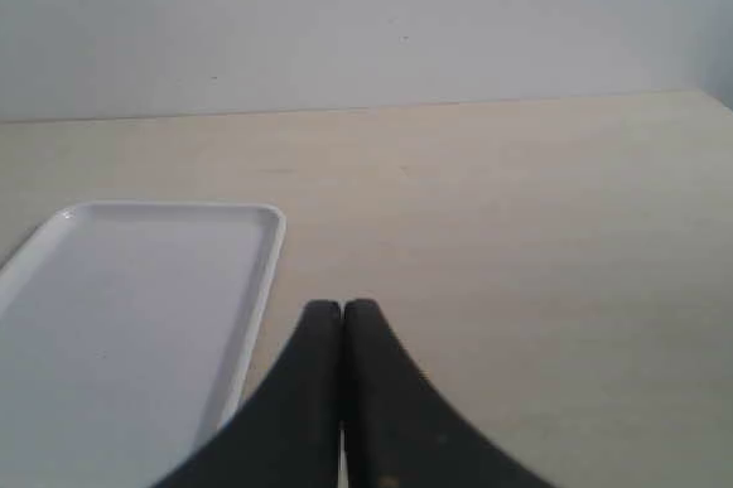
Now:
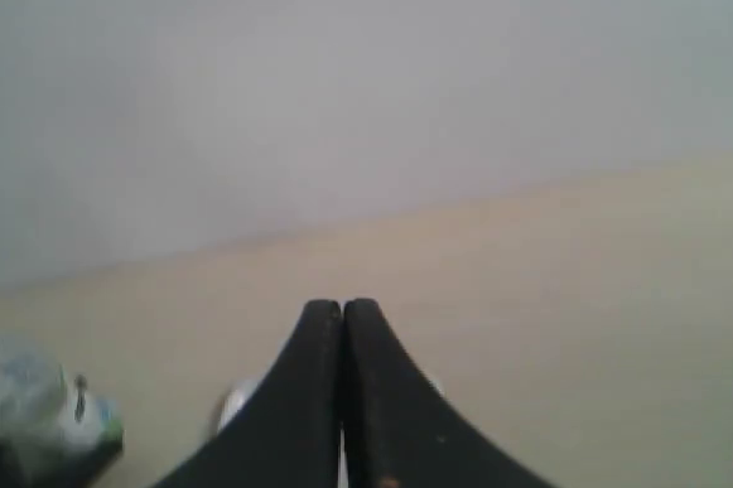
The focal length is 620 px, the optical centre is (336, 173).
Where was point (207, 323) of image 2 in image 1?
[48, 159]
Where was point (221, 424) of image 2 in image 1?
[38, 221]
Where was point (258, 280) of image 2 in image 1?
[115, 137]
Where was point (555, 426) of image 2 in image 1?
[388, 241]
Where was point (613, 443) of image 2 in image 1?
[440, 254]
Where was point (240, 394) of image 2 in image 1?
[67, 202]
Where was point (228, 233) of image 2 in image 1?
[94, 97]
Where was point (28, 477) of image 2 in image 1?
out of view
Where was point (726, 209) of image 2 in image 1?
[567, 130]
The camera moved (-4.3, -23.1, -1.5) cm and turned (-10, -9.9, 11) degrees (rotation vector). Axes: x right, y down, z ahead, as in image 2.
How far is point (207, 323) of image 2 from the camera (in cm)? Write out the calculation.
Same point in image 1: (48, 159)
Lens distortion: small
Corrected for the turn = (48, 159) rotated by (10, 9.9, -11) degrees = (159, 97)
Parallax in y = 97 - 323 = -226 px
Pixels from centre = 97 - 173 = -76 px
Depth = (focal length × move down - pixels from centre × move ahead) / parallax = (620 × (-23.1) - (-76) × (-1.5)) / (-226) = (-14322 - 114) / (-226) = -14436 / (-226) = 63.9 cm
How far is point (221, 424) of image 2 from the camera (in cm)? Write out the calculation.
Same point in image 1: (38, 221)
Lens distortion: small
Corrected for the turn = (38, 221) rotated by (10, 9.9, -11) degrees = (165, 156)
Parallax in y = 156 - 424 = -268 px
Pixels from centre = 156 - 173 = -17 px
Depth = (focal length × move down - pixels from centre × move ahead) / parallax = (620 × (-23.1) - (-17) × (-1.5)) / (-268) = (-14322 - 25.5) / (-268) = -14347.5 / (-268) = 53.5 cm
